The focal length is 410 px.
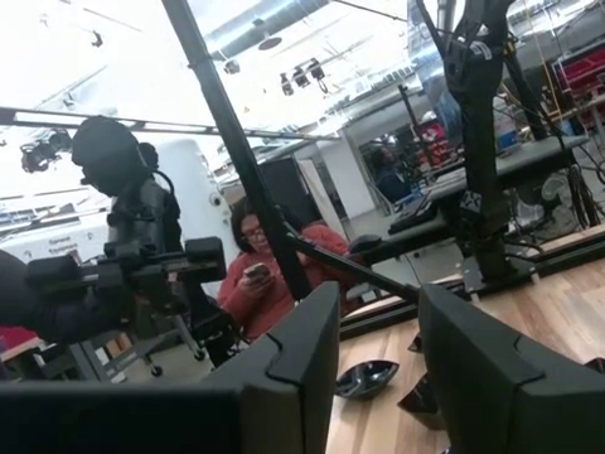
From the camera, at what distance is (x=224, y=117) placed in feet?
2.427

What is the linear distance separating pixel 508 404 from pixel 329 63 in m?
4.744

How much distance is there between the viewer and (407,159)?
4475 mm

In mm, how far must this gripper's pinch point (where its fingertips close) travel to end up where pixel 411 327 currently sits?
603

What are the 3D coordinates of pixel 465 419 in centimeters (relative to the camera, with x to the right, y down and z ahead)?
(3.1, 3.6, 7.5)

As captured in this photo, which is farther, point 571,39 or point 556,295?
point 571,39

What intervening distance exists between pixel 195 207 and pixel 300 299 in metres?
3.248

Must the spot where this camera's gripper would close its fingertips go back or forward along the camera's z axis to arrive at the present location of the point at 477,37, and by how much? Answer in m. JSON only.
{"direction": "forward", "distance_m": 0.405}

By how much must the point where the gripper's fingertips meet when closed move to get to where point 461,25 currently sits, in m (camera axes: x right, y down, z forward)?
(0.189, -0.284, 0.417)

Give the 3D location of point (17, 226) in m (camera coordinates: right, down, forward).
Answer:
(-2.278, -0.003, 3.509)

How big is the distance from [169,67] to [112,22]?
0.639 metres

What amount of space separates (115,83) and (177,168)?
846mm

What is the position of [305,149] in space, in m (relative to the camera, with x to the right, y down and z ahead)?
(0.047, -0.875, 4.701)

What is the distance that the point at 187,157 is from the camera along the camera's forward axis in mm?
4004

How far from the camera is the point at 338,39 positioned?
436.8 cm

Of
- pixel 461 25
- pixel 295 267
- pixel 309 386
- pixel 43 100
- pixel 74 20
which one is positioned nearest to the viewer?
pixel 309 386

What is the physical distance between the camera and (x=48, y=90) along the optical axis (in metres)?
3.425

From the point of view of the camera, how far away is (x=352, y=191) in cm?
464.5

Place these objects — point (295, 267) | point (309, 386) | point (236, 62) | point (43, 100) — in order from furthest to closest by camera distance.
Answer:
point (236, 62) > point (43, 100) > point (295, 267) > point (309, 386)

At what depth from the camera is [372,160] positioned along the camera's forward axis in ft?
15.000

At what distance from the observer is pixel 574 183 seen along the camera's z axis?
1.498 m

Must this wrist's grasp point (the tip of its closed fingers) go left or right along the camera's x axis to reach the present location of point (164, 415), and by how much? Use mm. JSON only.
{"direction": "left", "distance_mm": 33}

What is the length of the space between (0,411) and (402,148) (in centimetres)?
468.4

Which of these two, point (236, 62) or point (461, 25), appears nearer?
point (461, 25)

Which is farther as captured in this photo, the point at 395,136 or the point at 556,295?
the point at 395,136

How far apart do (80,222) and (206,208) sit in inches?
42.19

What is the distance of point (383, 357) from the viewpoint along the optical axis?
610 millimetres
